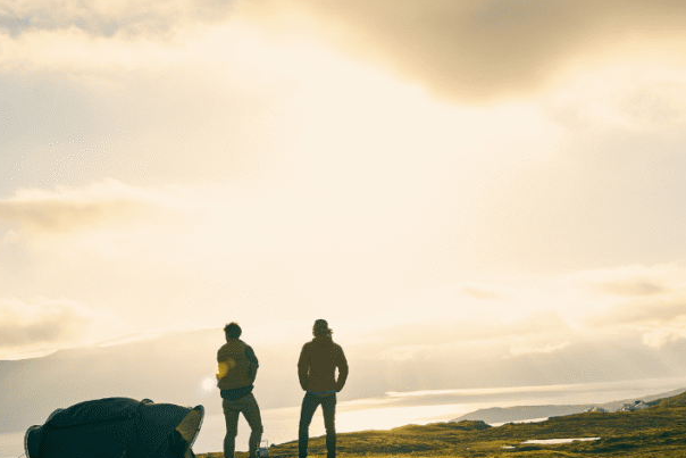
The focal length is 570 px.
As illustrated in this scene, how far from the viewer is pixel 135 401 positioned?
2098 cm

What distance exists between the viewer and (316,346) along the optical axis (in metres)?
20.5

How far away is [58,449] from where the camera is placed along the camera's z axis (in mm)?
18010

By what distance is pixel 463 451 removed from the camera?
54319mm

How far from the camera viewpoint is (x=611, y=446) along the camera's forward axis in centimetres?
5591

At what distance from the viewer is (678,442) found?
54866 millimetres

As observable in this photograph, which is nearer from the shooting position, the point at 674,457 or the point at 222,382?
the point at 222,382

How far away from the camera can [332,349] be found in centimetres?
2052

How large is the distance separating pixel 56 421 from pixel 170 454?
4.09 m

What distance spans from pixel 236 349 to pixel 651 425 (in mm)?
72227

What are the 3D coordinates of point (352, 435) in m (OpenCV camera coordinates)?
(1.09, 27.97, 74.17)

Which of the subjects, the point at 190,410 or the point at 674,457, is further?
the point at 674,457

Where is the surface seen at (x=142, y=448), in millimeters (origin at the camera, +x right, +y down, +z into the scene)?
(-6941, 7675, 18805)

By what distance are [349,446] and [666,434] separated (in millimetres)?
33726

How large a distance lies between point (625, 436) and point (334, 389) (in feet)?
176

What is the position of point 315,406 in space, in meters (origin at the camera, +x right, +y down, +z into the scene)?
(-1.05, 6.49, 19.98)

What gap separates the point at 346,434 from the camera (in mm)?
75919

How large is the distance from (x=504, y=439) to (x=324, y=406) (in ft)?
186

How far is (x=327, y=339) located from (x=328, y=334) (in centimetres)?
18

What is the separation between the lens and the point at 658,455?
47.3 metres
